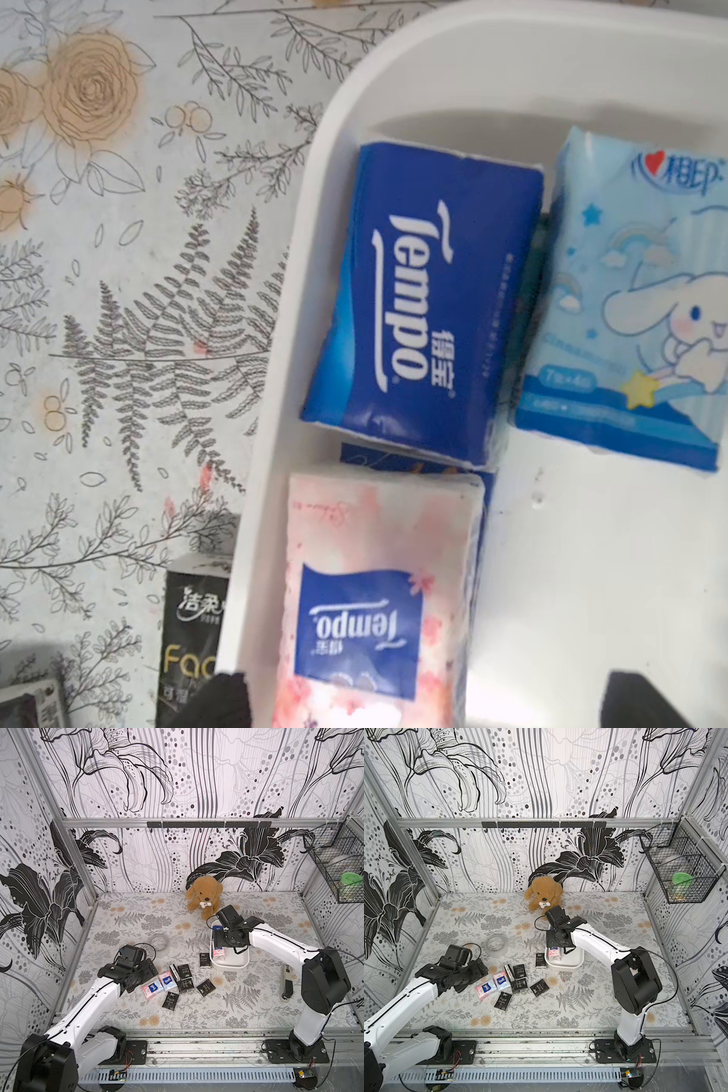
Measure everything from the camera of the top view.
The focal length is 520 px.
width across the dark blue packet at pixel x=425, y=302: 4.4 cm
